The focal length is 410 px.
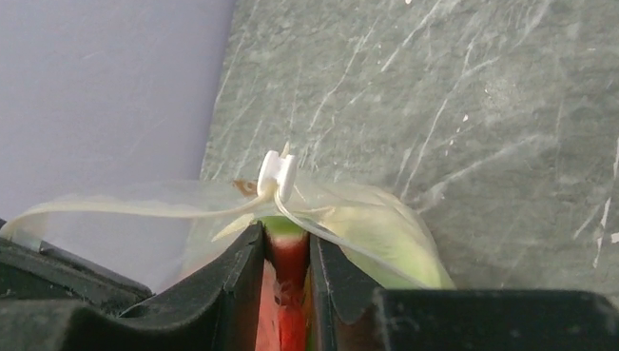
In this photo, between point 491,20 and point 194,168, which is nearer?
point 491,20

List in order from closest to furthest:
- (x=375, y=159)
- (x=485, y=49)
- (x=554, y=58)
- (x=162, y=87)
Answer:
(x=554, y=58) < (x=485, y=49) < (x=375, y=159) < (x=162, y=87)

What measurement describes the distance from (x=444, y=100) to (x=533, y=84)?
0.067 metres

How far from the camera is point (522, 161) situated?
0.283m

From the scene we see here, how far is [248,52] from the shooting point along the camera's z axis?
57.2 cm

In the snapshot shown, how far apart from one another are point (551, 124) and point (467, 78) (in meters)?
0.074

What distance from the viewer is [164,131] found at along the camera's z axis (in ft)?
1.956

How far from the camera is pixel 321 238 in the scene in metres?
0.128

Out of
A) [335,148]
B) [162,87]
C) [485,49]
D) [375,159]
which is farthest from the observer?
[162,87]

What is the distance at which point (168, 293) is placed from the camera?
0.084 metres

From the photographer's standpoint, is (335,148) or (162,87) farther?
(162,87)

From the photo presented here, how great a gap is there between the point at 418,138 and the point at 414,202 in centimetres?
5.4

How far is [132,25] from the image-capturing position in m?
0.549

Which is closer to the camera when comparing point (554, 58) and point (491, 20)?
point (554, 58)

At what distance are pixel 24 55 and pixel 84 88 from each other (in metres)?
0.071

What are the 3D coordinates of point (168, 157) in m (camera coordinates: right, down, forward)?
(-0.207, -0.026, 0.604)

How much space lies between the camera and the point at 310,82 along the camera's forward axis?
1.520ft

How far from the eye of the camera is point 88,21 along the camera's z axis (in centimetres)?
51.4

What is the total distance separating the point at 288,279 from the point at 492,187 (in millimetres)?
211

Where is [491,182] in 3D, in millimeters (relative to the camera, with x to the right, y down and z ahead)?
(130, 5, 296)

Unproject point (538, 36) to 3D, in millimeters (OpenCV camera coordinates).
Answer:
(159, -96, 289)

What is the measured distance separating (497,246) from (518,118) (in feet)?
0.297

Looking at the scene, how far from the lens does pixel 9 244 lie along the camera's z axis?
0.386ft
